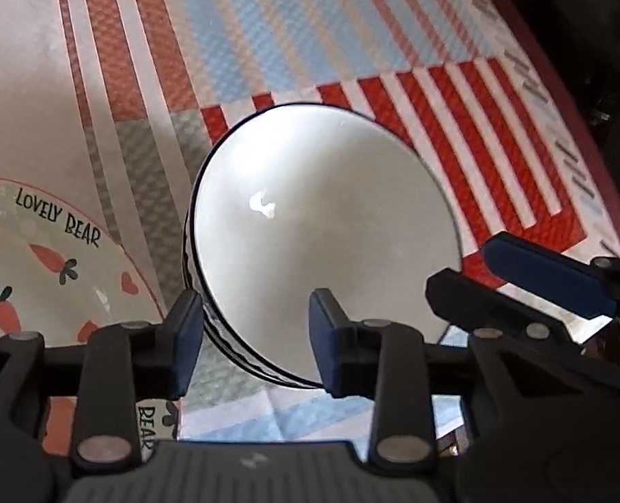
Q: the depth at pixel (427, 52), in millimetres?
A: 377 mm
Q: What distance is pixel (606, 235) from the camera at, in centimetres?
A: 38.4 cm
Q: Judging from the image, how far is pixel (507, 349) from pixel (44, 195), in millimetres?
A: 206 mm
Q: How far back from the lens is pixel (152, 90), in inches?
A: 11.8 in
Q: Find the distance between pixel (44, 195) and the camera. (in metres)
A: 0.214 m
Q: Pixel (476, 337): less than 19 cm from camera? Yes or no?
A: yes
